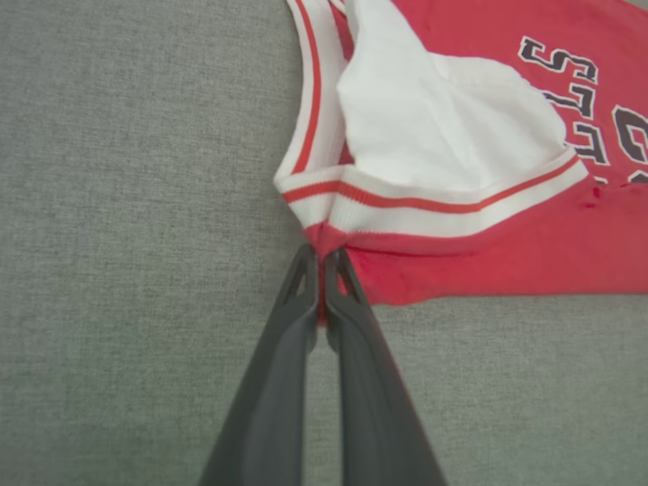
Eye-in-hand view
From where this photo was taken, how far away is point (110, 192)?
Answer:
roughly 4.7 inches
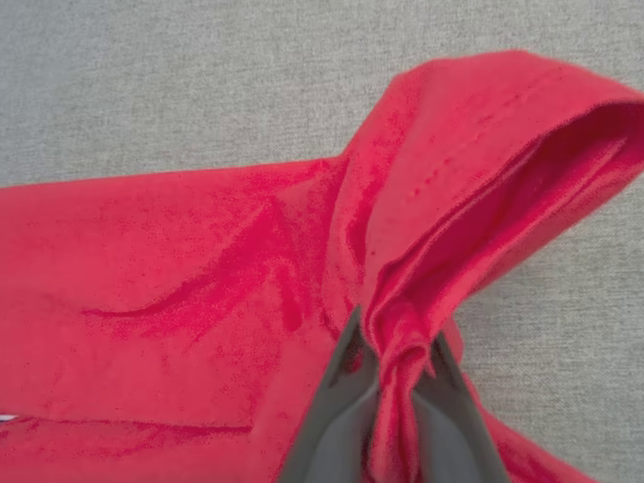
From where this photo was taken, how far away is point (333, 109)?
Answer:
roughly 7.5 inches
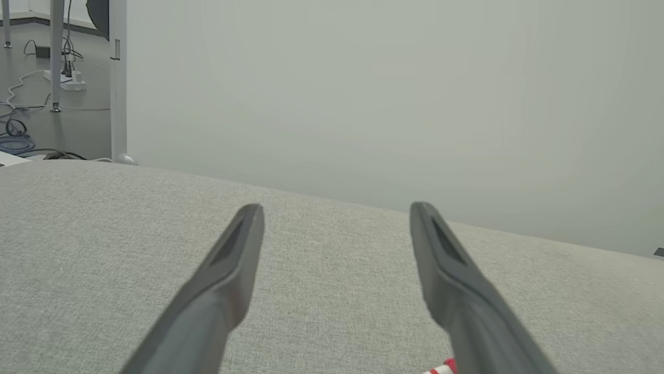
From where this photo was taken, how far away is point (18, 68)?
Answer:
roughly 68.2 inches
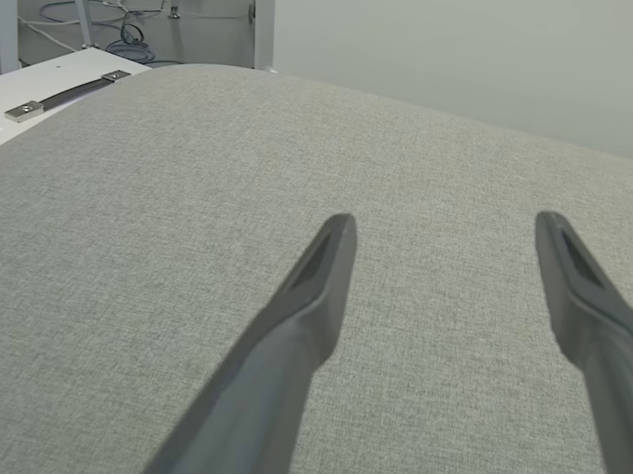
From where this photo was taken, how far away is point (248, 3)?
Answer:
roughly 69.9 inches
